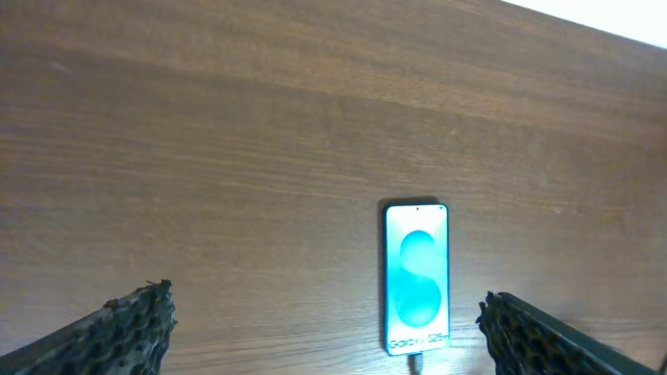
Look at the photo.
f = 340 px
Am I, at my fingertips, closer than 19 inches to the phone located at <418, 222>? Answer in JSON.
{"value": true}
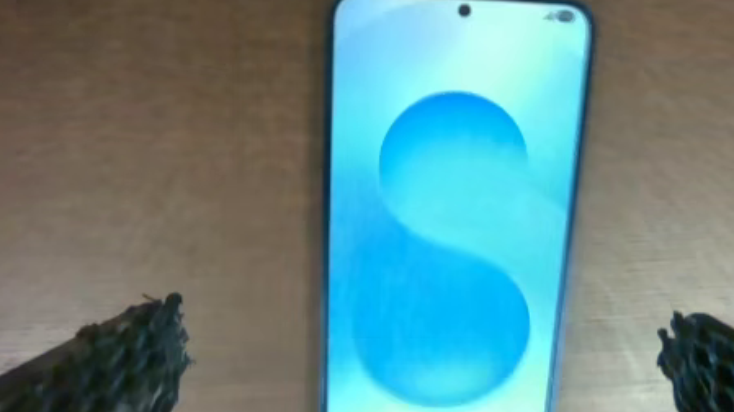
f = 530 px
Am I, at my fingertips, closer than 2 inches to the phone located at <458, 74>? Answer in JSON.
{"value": false}
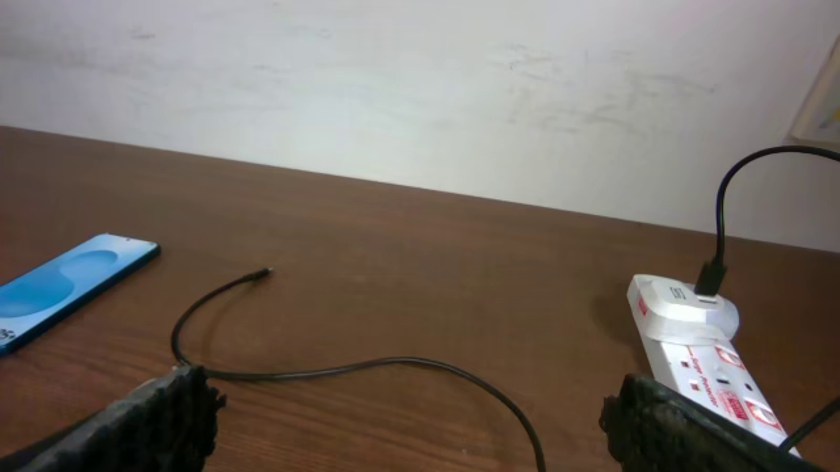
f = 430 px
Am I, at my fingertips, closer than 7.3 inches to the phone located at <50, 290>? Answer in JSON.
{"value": false}
